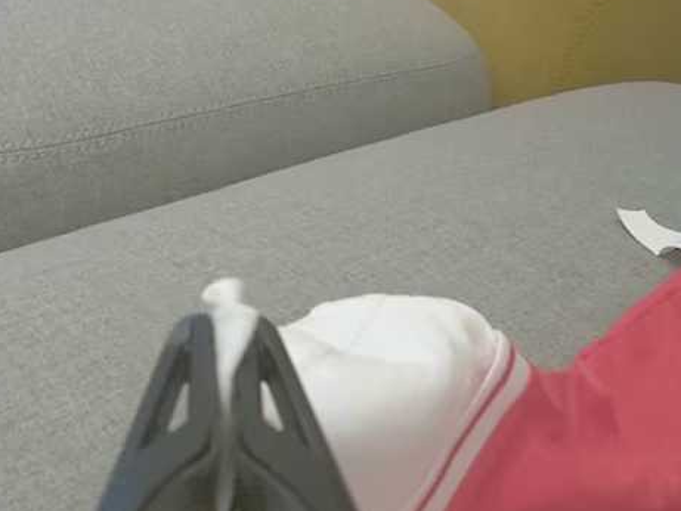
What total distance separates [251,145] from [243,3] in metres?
0.133

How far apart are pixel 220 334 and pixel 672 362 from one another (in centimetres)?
25.6

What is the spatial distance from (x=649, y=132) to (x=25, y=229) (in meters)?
0.417

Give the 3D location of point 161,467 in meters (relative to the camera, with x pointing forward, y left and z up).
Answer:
(0.074, 0.019, -0.023)

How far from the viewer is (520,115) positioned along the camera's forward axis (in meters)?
0.539

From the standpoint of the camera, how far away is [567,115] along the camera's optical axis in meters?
0.542

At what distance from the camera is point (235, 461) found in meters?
0.079

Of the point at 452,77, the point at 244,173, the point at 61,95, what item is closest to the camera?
the point at 61,95

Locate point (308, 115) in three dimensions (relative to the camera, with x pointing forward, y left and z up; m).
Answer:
(0.548, 0.026, 0.104)

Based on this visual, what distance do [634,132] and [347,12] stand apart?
0.243 m

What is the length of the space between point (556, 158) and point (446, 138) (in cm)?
6.5

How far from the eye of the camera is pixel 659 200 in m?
0.432

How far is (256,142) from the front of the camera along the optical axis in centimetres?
51.8

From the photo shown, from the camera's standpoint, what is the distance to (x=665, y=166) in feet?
1.570

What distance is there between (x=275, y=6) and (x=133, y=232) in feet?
1.047

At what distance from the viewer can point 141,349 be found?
10.12 inches

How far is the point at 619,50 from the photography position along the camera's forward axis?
0.737m

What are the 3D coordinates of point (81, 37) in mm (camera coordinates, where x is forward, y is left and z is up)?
(478, 176, 150)

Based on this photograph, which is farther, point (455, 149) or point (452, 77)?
point (452, 77)

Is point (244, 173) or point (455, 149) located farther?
point (244, 173)

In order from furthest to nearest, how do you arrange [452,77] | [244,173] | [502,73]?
[502,73]
[452,77]
[244,173]

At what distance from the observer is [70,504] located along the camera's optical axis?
0.200m
